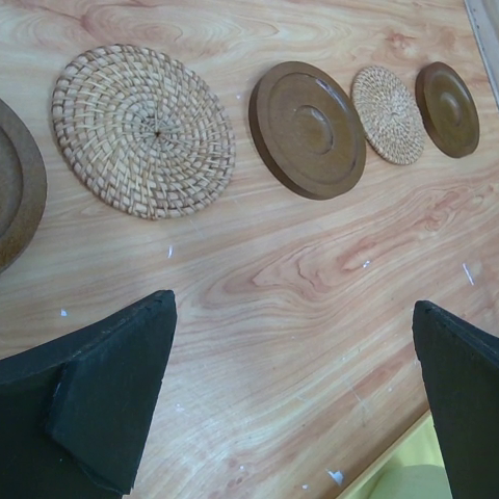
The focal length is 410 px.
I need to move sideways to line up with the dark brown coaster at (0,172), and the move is 14 cm left.
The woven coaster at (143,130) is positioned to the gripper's left.
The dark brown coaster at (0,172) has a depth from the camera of 18 cm.
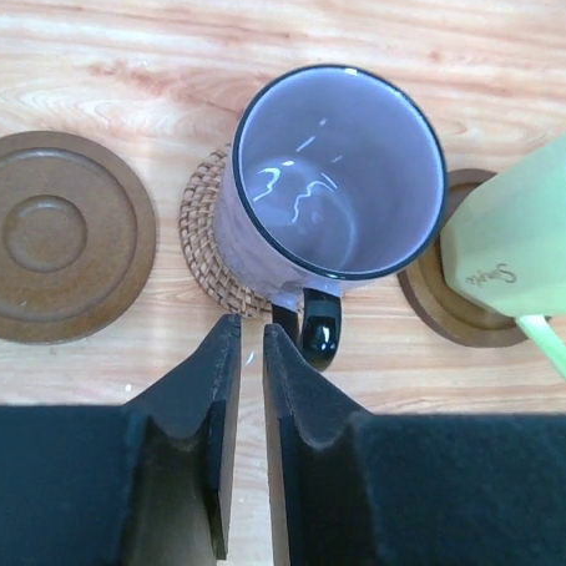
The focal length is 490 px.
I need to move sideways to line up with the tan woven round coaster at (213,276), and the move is 2 cm left.
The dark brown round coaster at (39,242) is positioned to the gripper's left.
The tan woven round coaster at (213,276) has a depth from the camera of 26 cm.
